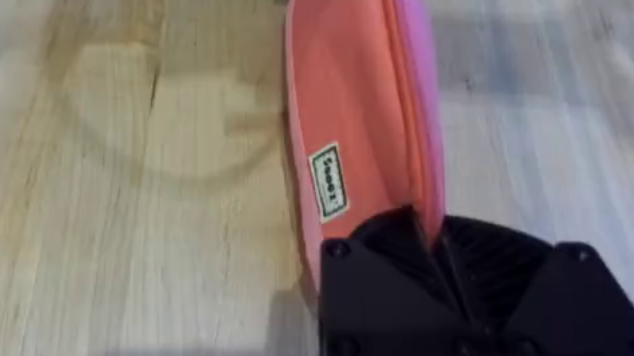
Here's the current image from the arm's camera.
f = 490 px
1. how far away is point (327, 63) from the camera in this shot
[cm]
23.7
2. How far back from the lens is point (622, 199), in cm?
32.2
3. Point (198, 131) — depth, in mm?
297
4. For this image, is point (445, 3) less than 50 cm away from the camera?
Yes.
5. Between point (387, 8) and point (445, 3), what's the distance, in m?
0.185
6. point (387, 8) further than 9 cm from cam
Yes.
